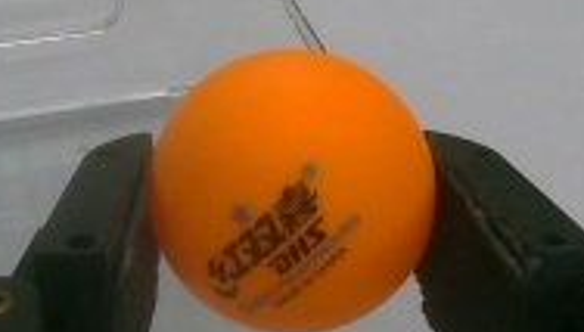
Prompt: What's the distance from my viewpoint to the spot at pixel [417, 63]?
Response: About 29.9 centimeters

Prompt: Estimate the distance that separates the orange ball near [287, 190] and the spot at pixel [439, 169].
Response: About 2.7 centimeters

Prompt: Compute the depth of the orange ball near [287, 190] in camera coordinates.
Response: About 6.9 centimeters

